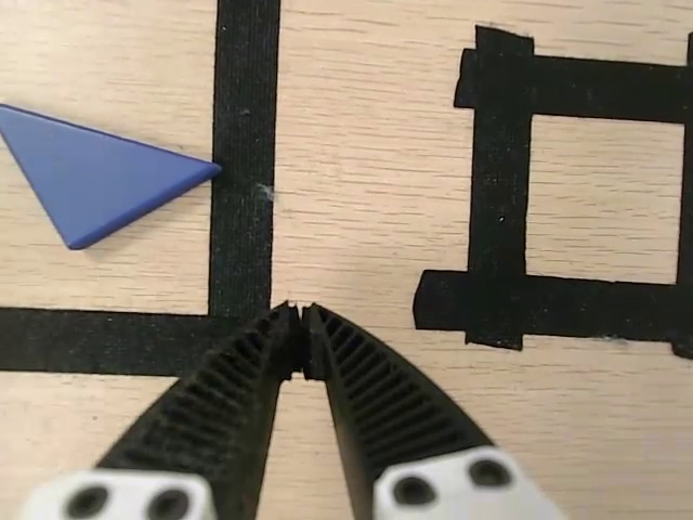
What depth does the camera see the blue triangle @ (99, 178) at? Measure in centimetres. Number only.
13.7
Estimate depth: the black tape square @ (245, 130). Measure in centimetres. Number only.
14.8
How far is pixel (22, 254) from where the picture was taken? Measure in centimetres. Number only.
14.4
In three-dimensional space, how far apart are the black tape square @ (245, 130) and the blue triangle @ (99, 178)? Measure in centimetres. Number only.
4.3
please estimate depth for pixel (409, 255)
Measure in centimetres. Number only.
15.2
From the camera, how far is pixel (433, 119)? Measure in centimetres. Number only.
15.3
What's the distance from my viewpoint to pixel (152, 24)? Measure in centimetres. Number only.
14.7
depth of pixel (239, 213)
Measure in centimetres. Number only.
14.8
